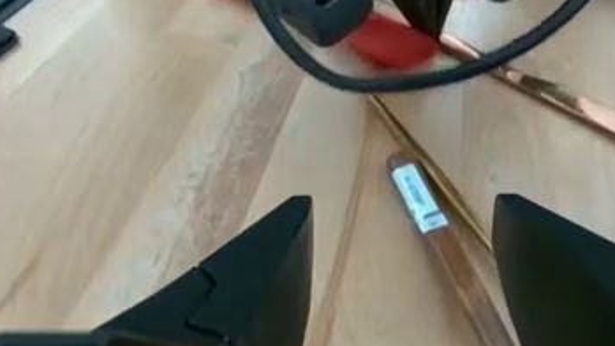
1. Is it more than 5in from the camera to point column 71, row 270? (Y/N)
Y
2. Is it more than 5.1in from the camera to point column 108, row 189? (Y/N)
Y
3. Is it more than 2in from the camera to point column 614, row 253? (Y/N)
Y
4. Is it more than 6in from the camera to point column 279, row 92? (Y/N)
Y
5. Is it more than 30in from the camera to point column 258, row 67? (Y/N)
N
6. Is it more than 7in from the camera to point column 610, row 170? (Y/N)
Y
